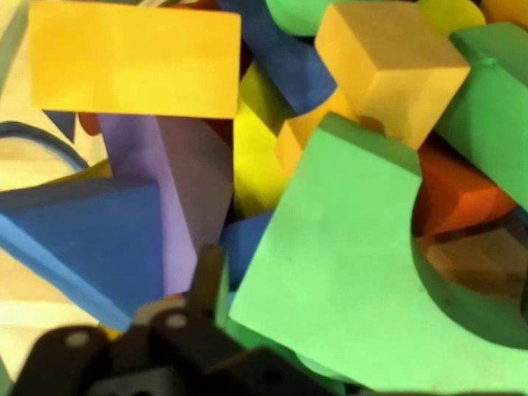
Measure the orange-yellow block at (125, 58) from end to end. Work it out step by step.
Actual span ≈ 7.3 cm
Edge pixels: (29, 53), (238, 65)
Span in pixels = √((238 − 29)² + (65 − 53)²) = 209 px
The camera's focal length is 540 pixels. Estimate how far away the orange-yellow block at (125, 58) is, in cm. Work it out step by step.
Depth = focal length × actual span / span in pixels = 540 × 7.3 / 209 = 18.9 cm
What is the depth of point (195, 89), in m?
0.201
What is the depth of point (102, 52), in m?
0.192
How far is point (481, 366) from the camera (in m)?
0.192
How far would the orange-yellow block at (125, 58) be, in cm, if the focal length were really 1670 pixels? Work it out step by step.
Depth = focal length × actual span / span in pixels = 1670 × 7.3 / 209 = 58.3 cm
